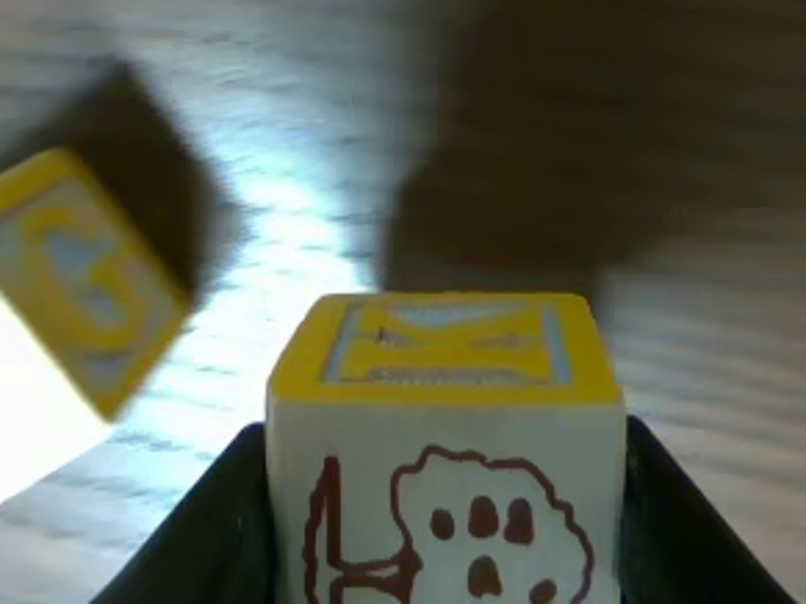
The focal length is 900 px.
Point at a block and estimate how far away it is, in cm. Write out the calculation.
Pixel: (447, 422)
Edges: (270, 483), (621, 483)
Size in pixels = 621 - 270 = 351 px
Physical size ≈ 3.0 cm
Distance from the camera = focal length · physical size / size in pixels = 900 · 3.0 / 351 = 7.7 cm
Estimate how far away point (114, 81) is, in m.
0.12
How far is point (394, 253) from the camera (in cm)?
11.9
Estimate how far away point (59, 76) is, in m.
0.12
